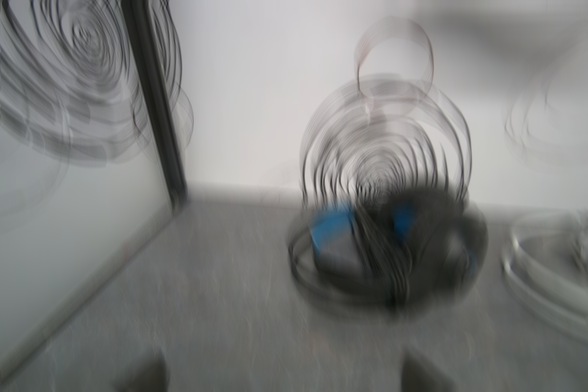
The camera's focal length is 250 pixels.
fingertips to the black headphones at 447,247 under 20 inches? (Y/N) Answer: Y
